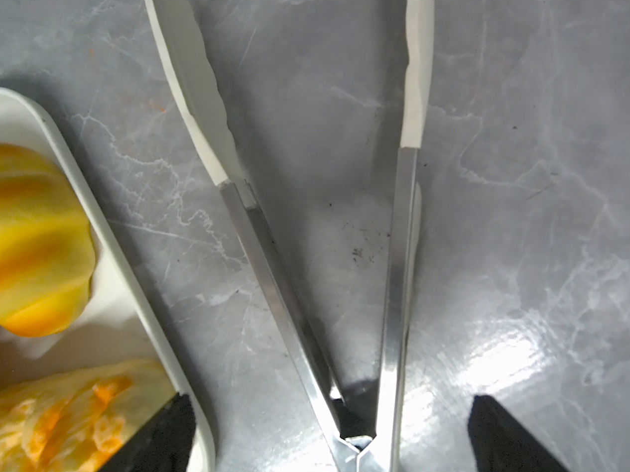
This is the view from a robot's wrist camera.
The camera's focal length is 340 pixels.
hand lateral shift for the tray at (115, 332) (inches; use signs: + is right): -4.1
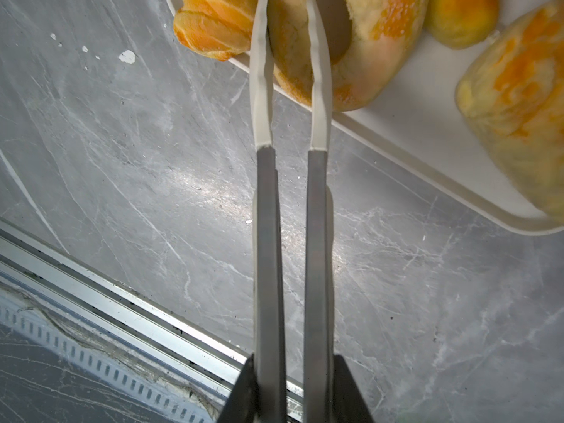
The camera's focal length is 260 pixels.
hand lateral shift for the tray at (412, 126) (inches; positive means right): 3.2
